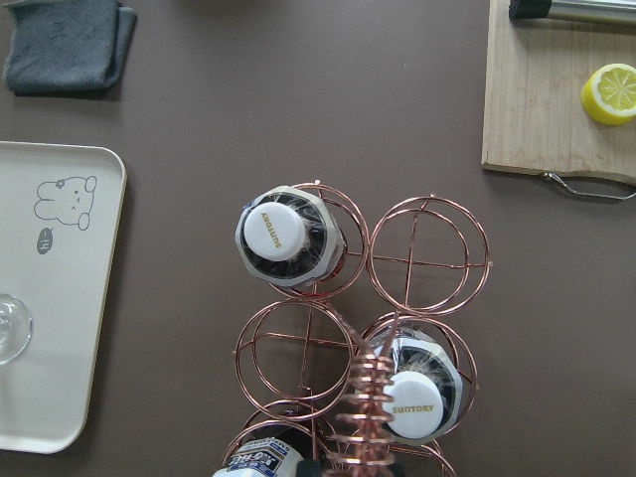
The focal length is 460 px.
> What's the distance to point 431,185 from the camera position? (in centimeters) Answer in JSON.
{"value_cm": 48.4}
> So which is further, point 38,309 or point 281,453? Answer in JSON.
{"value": "point 38,309"}
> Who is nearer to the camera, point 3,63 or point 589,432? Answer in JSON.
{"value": "point 589,432"}
